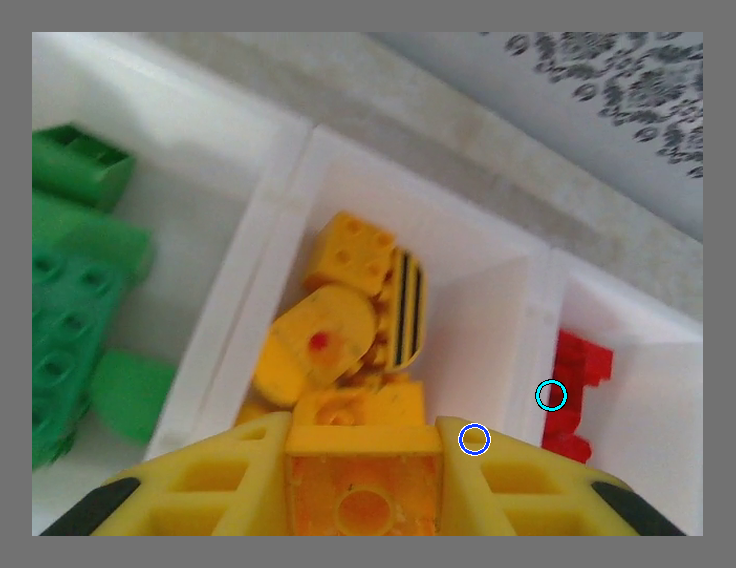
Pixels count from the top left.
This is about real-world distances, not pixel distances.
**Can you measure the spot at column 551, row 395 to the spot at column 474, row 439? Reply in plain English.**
I get 5.8 inches.

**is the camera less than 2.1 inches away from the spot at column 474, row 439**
no

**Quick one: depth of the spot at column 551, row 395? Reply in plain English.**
It's 8.1 inches away.

